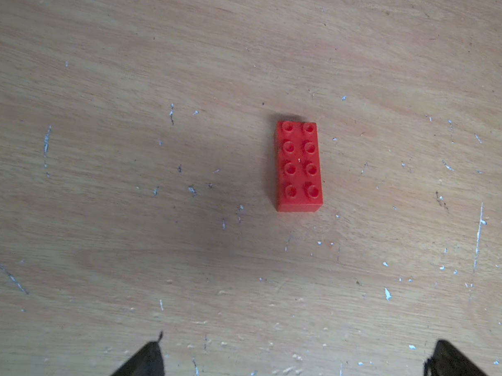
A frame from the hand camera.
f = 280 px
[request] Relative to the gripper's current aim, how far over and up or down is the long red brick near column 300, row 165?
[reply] 7 mm right; 14 mm up
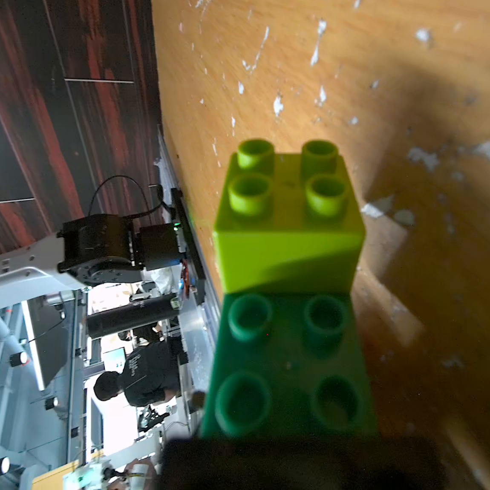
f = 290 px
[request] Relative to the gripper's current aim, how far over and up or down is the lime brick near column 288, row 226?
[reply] 2 mm right; 59 mm up
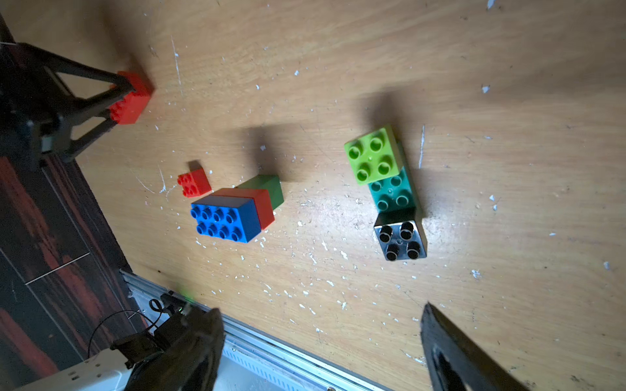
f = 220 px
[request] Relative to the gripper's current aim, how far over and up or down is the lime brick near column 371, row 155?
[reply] 36 mm right; 42 mm up
